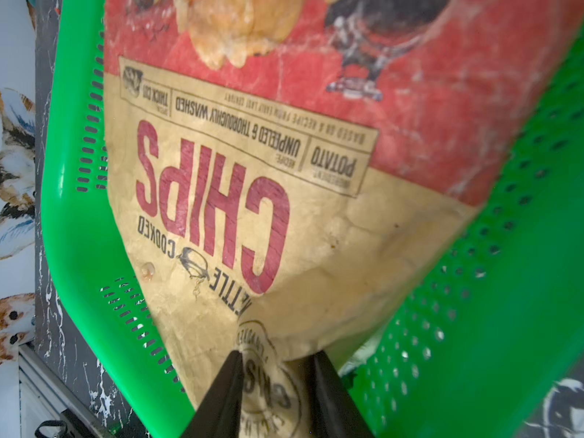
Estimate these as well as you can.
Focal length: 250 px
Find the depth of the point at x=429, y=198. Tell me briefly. The point at x=429, y=198 lies at roughly 0.079 metres from the camera.
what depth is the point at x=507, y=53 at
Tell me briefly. The point at x=507, y=53 lies at roughly 0.064 metres from the camera.
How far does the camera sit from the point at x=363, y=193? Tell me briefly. The point at x=363, y=193 appears at a camera distance of 0.084 metres.
